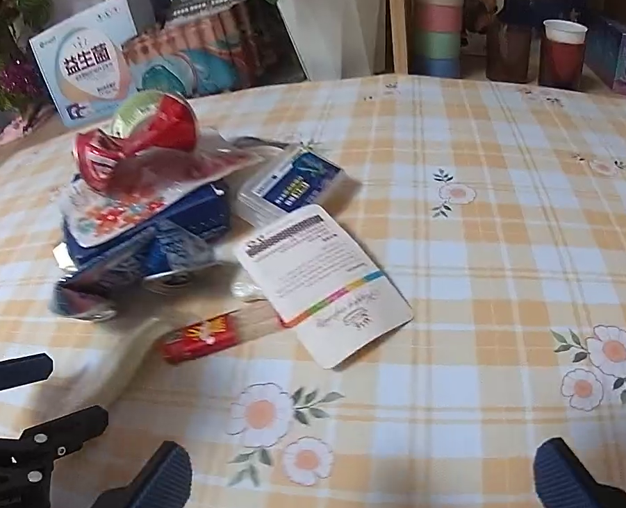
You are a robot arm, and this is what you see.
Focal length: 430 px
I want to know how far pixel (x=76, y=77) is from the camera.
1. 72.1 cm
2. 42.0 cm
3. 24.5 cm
1

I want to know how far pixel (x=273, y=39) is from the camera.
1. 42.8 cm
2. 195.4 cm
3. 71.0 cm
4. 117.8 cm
3

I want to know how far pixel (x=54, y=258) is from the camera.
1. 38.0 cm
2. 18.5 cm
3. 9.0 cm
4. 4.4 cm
1

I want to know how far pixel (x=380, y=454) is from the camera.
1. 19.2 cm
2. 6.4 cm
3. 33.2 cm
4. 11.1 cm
1

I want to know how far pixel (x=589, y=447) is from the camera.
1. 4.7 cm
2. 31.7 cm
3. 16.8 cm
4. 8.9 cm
3

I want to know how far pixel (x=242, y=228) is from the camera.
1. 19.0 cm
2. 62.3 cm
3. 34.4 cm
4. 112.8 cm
3

